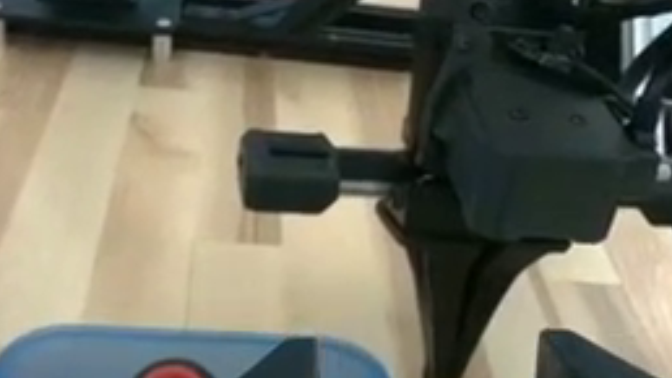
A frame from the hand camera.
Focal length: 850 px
farther of the spot at pixel (579, 1) and the spot at pixel (233, 259) = spot at pixel (233, 259)
measured depth of the spot at pixel (290, 238) (cm) = 43.4
nearer to lens (the spot at pixel (519, 361) / the spot at pixel (506, 230)) = spot at pixel (506, 230)
the spot at pixel (485, 282)/the spot at pixel (530, 113) closer to camera = spot at pixel (530, 113)
d(the spot at pixel (233, 259), the spot at pixel (485, 282)) (cm) = 13.9
